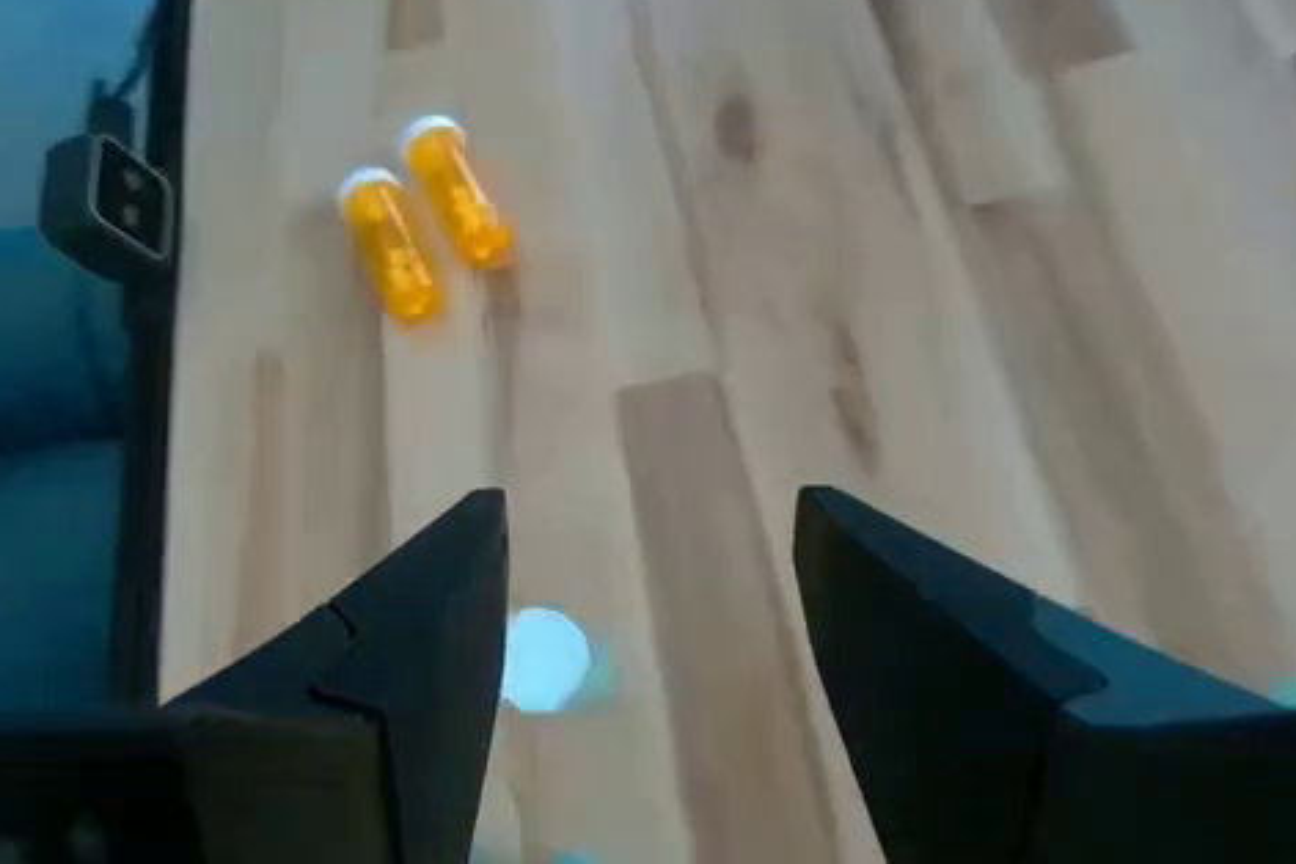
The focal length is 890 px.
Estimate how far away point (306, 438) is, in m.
0.351
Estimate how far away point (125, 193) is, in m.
0.370
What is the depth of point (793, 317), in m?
0.326
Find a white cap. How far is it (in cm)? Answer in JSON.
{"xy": [543, 659], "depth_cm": 30.0}
